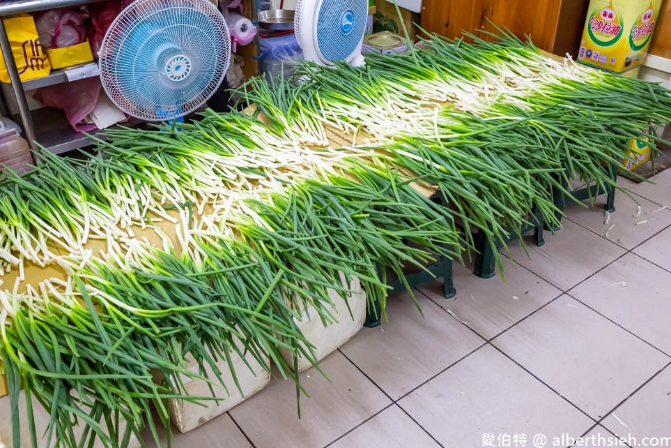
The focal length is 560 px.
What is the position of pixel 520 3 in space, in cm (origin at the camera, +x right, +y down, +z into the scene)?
(81, -97, 248)

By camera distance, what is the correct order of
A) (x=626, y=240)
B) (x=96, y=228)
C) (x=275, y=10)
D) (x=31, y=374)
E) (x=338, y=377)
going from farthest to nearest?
(x=275, y=10), (x=626, y=240), (x=338, y=377), (x=96, y=228), (x=31, y=374)

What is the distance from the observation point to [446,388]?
1714 millimetres

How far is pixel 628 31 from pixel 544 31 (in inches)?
13.0

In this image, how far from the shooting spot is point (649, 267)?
2.19 m

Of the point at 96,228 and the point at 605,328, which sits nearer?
the point at 96,228

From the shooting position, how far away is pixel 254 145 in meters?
1.60

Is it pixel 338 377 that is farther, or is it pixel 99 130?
pixel 99 130

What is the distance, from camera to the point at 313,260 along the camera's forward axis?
3.92 ft

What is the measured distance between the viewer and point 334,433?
1582 millimetres

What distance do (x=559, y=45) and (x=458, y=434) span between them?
1766mm

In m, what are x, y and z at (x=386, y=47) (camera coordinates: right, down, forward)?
(0.23, -0.80, 2.56)

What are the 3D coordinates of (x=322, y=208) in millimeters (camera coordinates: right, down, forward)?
(-30, -37, 1322)

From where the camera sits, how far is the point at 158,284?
112cm

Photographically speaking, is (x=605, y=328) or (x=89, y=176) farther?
(x=605, y=328)

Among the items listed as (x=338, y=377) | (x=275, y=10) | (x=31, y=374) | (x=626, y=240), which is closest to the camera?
(x=31, y=374)

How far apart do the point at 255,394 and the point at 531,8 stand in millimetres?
1958

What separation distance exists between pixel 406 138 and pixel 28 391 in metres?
1.11

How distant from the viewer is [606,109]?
1793 mm

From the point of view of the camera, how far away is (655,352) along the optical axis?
71.9 inches

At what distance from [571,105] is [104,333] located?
153 cm

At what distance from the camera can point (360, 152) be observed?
5.19 ft

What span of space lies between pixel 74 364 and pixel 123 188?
0.55 metres
